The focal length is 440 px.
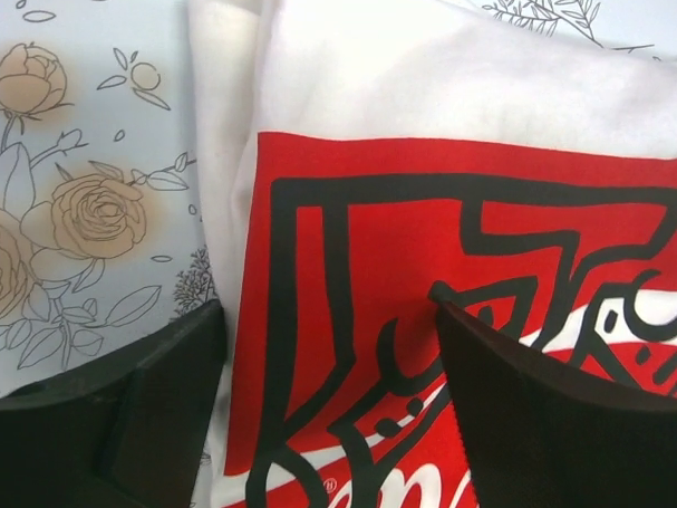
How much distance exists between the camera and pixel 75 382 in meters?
0.08

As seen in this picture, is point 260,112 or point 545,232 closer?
point 260,112

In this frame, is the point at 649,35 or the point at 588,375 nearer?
the point at 588,375

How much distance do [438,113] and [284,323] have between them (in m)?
0.07

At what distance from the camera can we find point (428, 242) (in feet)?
0.43

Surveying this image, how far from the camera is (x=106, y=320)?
0.14 m

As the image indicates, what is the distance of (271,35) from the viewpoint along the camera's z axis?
115 millimetres

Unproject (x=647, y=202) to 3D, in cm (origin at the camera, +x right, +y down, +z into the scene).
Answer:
(10.9, -1.8, 15.3)

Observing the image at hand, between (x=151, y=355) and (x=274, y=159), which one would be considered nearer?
(x=151, y=355)

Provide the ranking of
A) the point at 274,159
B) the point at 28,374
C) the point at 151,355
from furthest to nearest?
the point at 28,374 > the point at 274,159 > the point at 151,355

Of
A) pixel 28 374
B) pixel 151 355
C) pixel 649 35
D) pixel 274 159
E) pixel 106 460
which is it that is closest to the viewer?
pixel 106 460

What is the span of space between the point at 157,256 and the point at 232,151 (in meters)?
0.04

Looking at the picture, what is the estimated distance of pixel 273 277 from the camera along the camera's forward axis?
121mm

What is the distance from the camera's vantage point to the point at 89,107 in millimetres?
123

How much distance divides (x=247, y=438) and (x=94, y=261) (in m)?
0.07

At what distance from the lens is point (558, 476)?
0.07 metres

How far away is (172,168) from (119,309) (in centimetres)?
4.9

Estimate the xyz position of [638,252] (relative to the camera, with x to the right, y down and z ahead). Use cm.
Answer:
(11.4, 0.0, 16.6)

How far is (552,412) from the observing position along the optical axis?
0.229ft

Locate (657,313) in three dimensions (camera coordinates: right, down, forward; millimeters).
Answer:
(134, 25, 182)

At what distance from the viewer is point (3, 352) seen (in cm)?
13.2

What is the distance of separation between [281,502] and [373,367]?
0.06 metres

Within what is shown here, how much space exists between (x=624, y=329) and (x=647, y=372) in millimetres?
25
